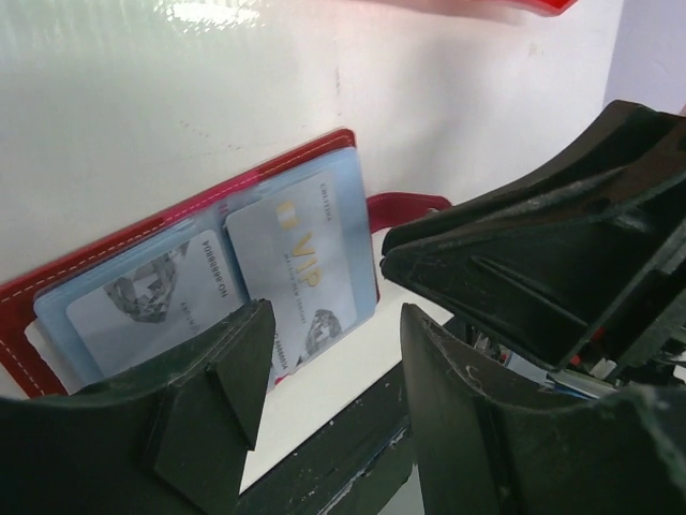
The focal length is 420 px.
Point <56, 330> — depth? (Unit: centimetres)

12.2 cm

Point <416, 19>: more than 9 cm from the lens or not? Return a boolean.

true

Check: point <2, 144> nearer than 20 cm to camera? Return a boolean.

true

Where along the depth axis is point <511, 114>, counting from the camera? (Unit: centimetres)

34.4 cm

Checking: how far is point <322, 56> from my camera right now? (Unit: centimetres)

18.1 cm

